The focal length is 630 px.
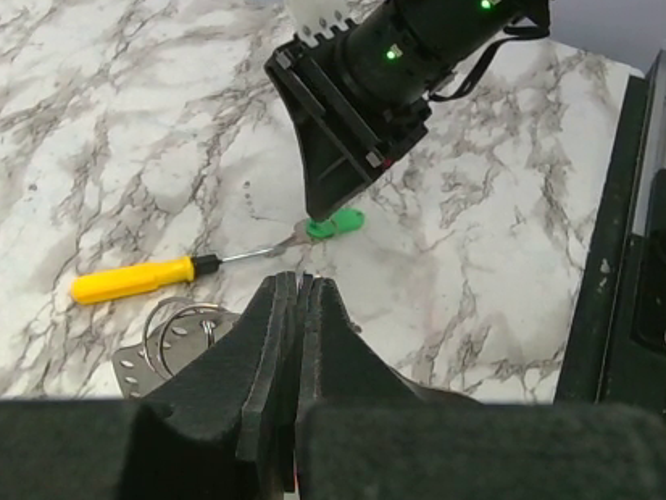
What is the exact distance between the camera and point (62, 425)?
0.03m

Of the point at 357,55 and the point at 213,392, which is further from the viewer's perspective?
the point at 357,55

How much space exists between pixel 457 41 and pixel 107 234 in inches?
11.59

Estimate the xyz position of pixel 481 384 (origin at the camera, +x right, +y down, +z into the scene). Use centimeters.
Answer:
(9.9, 8.9, 42.7)

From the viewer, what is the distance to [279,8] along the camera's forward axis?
68.6 centimetres

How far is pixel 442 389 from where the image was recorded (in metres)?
0.42

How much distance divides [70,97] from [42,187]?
0.11 meters

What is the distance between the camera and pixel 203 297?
0.45m

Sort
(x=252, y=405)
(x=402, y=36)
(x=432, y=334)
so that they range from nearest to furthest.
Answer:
(x=252, y=405)
(x=402, y=36)
(x=432, y=334)

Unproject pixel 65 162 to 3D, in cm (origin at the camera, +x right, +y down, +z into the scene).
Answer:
(-21.9, -7.2, 51.1)

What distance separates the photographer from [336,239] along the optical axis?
49.0 cm

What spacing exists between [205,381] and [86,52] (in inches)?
23.73

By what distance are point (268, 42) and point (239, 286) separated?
1.004 ft

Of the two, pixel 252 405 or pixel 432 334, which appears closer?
pixel 252 405

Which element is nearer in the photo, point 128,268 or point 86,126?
point 128,268

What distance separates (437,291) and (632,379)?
0.15 meters

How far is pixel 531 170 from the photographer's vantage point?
0.56 m

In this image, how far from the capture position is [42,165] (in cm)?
50.7

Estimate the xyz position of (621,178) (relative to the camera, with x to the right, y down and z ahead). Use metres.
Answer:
(0.262, -0.065, 0.569)

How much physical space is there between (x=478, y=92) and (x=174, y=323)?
38.1cm

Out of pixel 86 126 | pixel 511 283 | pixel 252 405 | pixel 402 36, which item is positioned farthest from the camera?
pixel 86 126

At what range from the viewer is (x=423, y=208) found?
0.52 meters

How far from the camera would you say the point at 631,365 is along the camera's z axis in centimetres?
44.8
